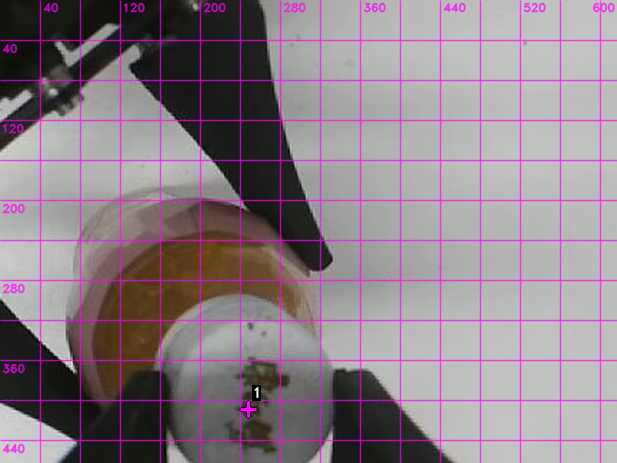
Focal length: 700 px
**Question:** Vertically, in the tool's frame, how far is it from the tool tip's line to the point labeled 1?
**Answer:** up 0.006 m

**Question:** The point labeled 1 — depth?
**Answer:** about 0.116 m

